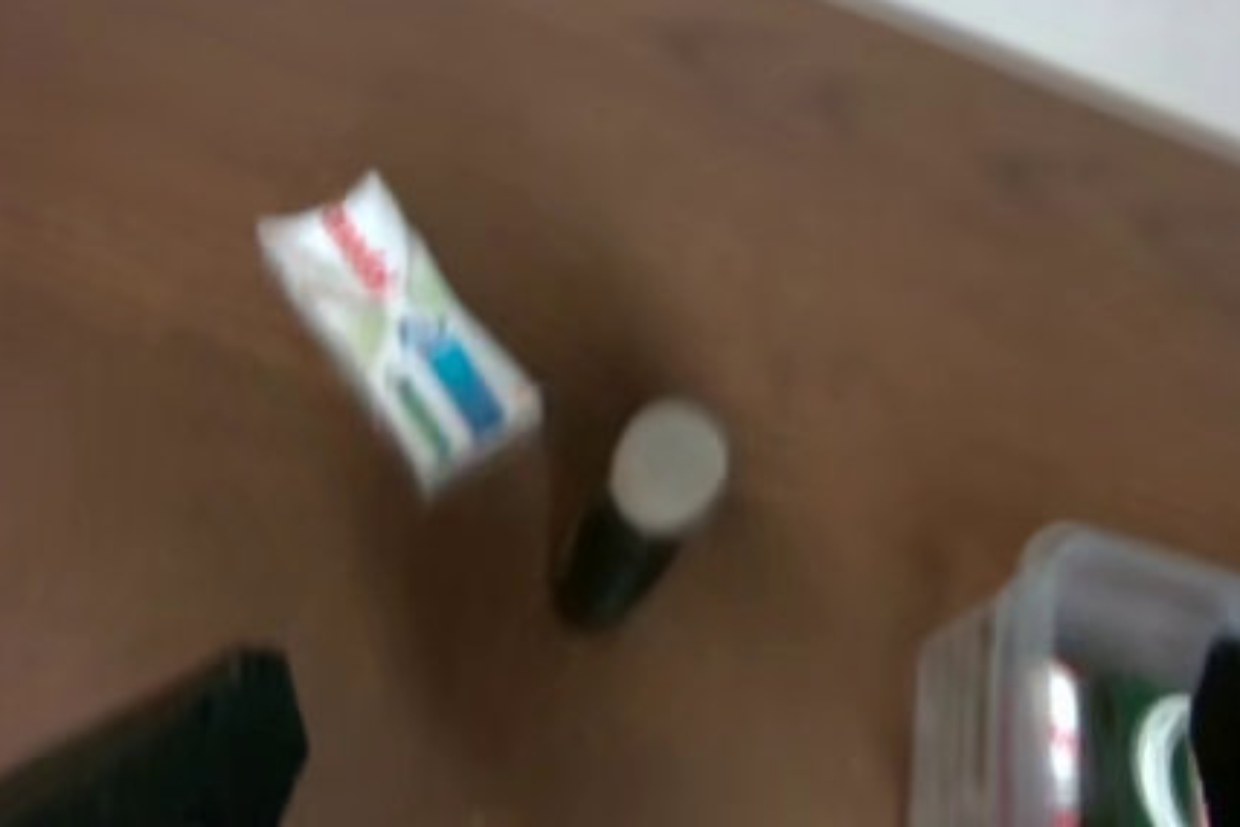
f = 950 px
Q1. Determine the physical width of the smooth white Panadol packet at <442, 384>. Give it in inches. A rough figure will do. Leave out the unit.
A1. 2

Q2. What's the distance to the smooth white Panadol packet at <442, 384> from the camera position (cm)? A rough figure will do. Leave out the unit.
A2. 34

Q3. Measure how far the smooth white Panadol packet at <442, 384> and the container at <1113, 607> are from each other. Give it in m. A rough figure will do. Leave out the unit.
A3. 0.25

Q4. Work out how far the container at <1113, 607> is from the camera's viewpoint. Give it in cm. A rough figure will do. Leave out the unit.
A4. 34

